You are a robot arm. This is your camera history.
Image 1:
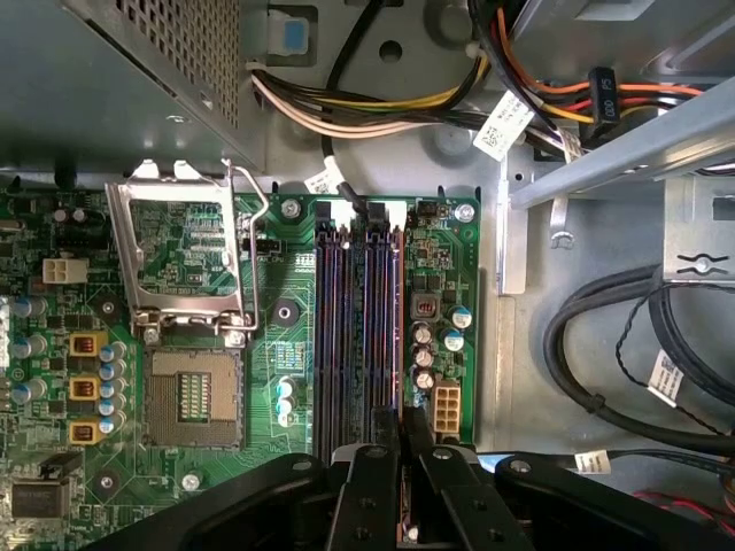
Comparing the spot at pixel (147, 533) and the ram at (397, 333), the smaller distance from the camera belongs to the spot at pixel (147, 533).
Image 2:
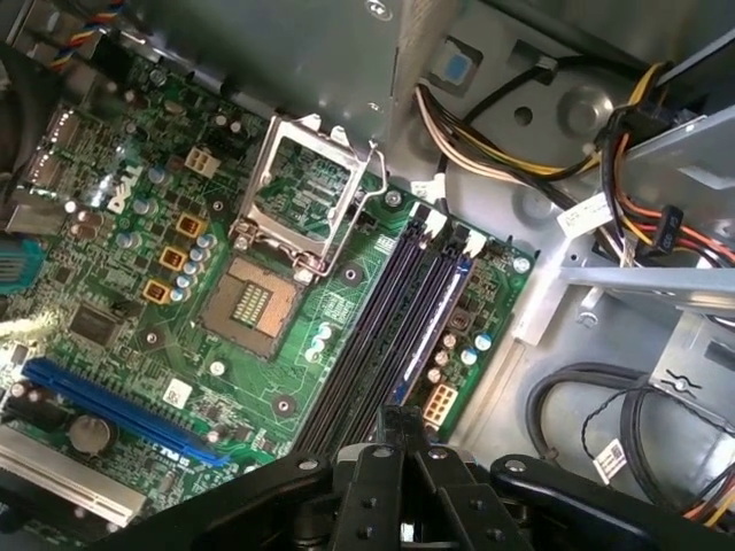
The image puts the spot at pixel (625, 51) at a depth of 217 millimetres.
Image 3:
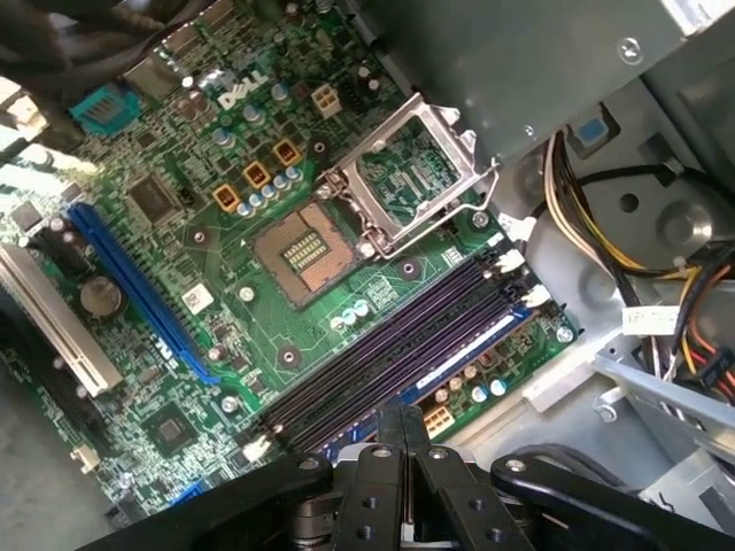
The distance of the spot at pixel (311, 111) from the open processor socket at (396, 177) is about 54 millimetres.
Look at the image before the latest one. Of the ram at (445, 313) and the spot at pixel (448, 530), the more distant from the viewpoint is the ram at (445, 313).
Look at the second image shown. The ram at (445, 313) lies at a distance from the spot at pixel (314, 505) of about 113 millimetres.
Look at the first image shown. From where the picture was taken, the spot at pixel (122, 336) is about 192 millimetres away.
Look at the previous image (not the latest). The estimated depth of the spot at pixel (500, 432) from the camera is 247 millimetres.
